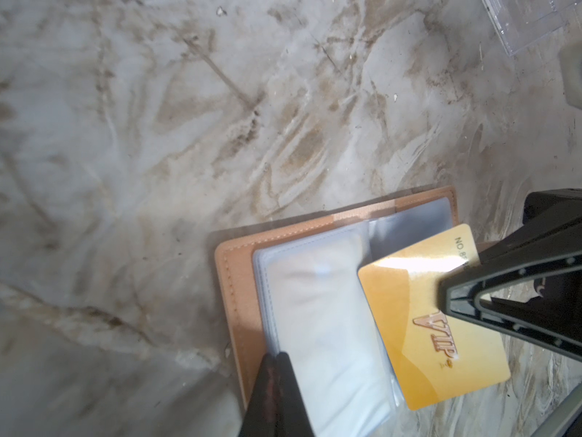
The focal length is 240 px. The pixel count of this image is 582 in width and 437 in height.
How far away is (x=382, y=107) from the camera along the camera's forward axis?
0.142 meters

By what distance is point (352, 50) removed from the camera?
132mm

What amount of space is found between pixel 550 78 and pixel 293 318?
1.135 ft

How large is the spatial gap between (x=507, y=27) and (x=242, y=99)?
250 millimetres

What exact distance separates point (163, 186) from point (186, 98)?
31mm

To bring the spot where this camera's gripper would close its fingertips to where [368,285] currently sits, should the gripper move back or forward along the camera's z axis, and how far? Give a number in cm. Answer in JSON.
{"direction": "forward", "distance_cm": 3.2}

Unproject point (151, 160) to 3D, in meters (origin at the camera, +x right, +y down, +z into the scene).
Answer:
(-0.048, -0.019, 0.082)

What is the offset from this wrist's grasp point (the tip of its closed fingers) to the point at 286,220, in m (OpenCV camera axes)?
(0.004, -0.053, 0.015)

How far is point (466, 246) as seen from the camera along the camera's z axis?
123 millimetres

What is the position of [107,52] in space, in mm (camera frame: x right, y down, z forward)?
(-59, -50, 76)

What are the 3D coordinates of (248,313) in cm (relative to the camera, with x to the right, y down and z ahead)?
(-1.7, 3.6, 9.6)

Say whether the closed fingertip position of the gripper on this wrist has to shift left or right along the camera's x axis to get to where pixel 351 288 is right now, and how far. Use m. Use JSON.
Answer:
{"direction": "right", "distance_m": 0.035}

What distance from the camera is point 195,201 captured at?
0.089 m

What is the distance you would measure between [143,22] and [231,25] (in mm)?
32

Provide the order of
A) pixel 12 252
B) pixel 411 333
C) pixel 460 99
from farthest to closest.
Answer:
pixel 460 99 → pixel 411 333 → pixel 12 252

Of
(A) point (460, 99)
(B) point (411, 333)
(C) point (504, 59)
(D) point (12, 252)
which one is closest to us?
(D) point (12, 252)

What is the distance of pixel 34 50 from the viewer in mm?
67

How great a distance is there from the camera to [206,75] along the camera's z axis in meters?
0.092

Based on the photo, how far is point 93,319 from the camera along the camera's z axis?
0.235 feet

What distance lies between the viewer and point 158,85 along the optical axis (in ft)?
0.274

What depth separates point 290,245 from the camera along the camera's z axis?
0.106 m

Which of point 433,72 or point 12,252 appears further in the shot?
point 433,72

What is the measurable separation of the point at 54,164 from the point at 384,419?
0.180m

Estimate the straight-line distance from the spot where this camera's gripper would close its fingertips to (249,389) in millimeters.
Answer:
14

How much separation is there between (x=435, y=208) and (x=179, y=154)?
5.71 inches

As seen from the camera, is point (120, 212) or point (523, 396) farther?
point (523, 396)

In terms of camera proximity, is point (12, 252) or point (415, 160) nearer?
point (12, 252)
